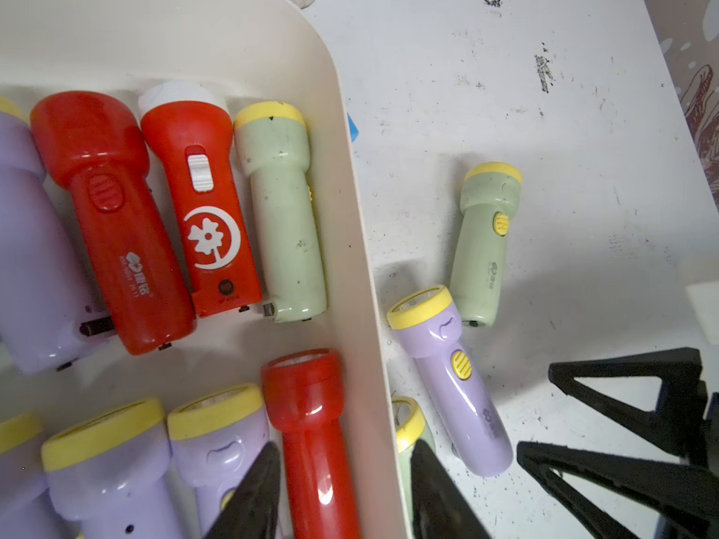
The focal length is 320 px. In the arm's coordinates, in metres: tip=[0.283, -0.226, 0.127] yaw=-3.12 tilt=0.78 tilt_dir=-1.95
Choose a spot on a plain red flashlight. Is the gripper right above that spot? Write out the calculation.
Plain red flashlight: at (88, 135)
Spot straight below the gripper: (292, 413)
Error right in the image ≈ -0.104 m
Error up in the image ≈ 0.122 m
Image right, in the arm's axes = (cos(yaw), sin(yaw)) = (cos(-3.12), sin(-3.12)) = (-1.000, -0.022)
Image up, in the arm's axes = (-sin(yaw), cos(yaw)) = (0.022, -1.000)
Move = error right × image right + error up × image up = -0.104 × (-1.000, -0.022) + 0.122 × (0.022, -1.000) = (0.107, -0.120) m
Target = tip + move = (0.283, -0.226) + (0.107, -0.120) = (0.390, -0.346) m
Distance to move = √(0.107² + (-0.120)²) = 0.161 m
Lined up (within 0.02 m)? 0.161 ≥ 0.02, so no
